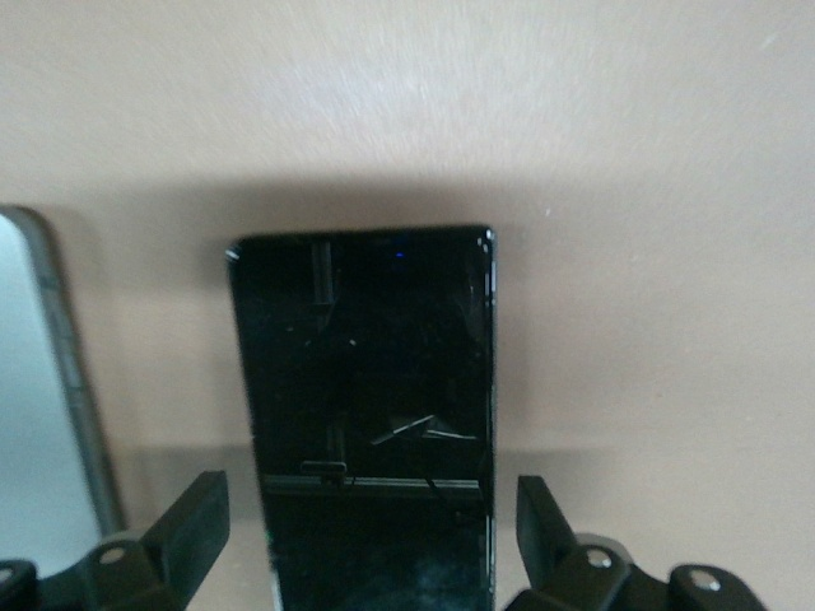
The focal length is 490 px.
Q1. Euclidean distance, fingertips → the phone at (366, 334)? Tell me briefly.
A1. 6.2 cm.

